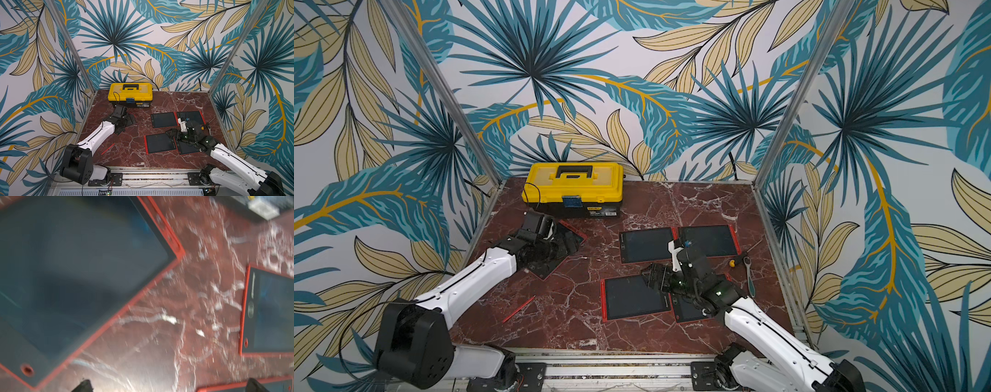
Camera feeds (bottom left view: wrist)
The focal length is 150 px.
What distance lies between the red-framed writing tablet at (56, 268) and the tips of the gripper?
6.0 inches.
